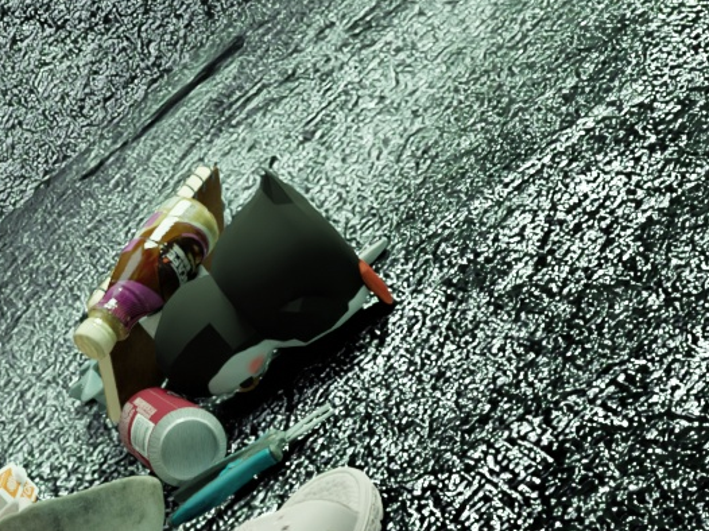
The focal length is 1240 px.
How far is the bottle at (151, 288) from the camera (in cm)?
105.4
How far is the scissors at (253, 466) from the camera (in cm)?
91.3
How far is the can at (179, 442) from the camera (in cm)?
100.0
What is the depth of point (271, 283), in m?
0.938
